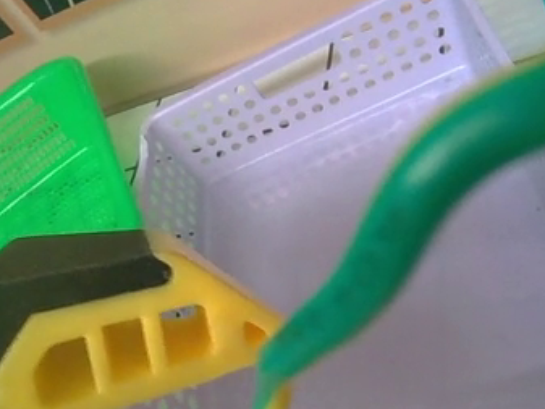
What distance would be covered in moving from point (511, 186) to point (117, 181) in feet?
0.86

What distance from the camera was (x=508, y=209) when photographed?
1.316 feet

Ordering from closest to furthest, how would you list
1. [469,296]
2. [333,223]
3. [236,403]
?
1. [469,296]
2. [236,403]
3. [333,223]

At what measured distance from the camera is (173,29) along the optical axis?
671 mm

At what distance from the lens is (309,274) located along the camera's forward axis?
44.2 cm

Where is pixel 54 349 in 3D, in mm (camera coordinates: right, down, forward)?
(-37, 24, 103)

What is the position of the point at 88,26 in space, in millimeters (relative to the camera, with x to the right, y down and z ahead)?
(-196, -188, 684)

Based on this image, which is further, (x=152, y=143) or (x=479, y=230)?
(x=152, y=143)

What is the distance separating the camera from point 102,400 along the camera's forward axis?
101 millimetres

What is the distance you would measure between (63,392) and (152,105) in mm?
613

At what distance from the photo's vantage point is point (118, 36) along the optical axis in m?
0.69

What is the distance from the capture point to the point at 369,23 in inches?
18.67

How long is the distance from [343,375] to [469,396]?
2.97 inches

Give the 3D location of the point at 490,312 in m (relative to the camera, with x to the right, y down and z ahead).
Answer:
(0.123, 0.062, 0.364)

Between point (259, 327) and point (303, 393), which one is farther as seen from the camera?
point (303, 393)

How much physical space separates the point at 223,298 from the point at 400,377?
0.905ft

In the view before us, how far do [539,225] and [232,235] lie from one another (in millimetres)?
223

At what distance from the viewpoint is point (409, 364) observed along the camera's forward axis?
367 mm

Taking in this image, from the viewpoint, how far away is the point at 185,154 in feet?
1.72

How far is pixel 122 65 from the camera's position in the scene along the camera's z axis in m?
0.72

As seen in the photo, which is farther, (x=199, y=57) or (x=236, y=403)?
(x=199, y=57)

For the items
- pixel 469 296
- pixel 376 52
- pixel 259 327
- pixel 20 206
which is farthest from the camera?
pixel 20 206
